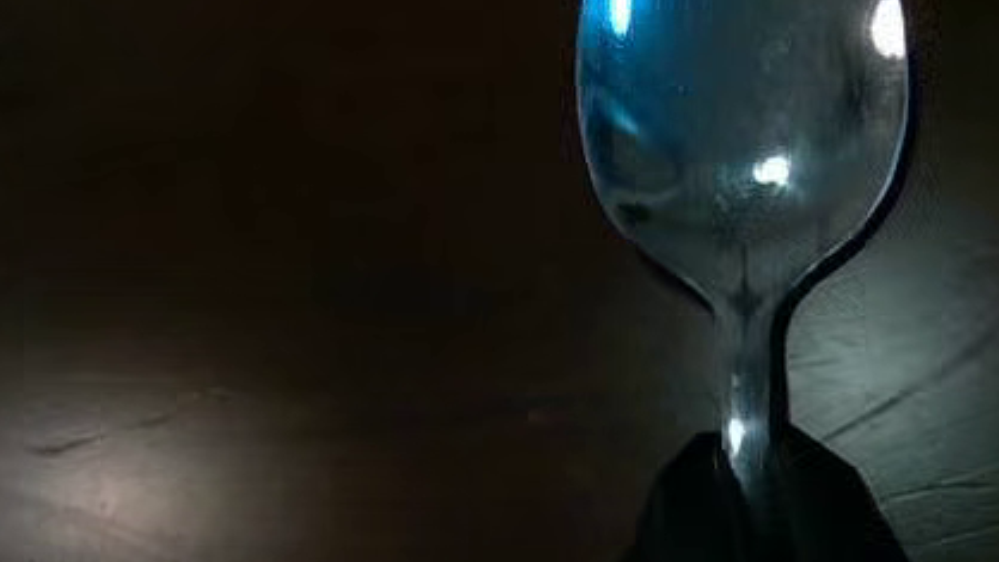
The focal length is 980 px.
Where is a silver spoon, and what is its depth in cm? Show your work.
Position in the image: (744, 29)
Opposite edges: (586, 149), (899, 149)
Span in the image = 899 - 586 = 313 px
Physical span ≈ 3.5 cm
Depth = focal length × physical span / span in the image = 980 × 3.5 / 313 = 11.0 cm
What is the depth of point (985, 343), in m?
0.112
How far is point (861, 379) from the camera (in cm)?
11.3
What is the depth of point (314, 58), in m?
0.151
